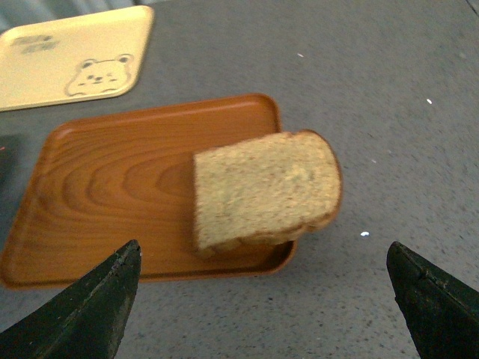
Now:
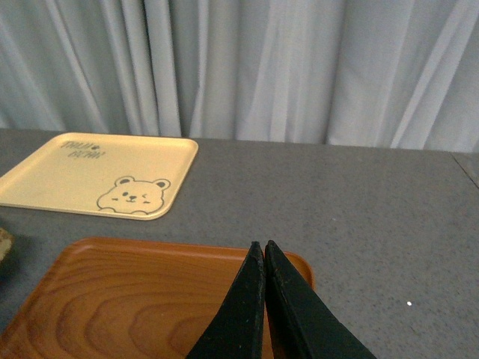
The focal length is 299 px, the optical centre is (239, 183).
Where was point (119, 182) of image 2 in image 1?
[82, 67]
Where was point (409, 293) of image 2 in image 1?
[370, 107]
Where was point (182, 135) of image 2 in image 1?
[134, 3]
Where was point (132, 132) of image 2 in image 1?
[79, 12]
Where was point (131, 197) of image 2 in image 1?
[97, 79]
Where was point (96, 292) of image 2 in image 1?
[87, 164]
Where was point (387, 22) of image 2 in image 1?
out of view
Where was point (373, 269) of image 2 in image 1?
[338, 93]
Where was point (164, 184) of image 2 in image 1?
[126, 59]
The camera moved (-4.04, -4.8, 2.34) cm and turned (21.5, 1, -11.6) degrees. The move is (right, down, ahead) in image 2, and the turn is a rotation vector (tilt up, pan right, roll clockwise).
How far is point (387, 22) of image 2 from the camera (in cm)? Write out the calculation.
Same point in image 1: out of view, so can't triangulate
Depth: about 43.3 cm
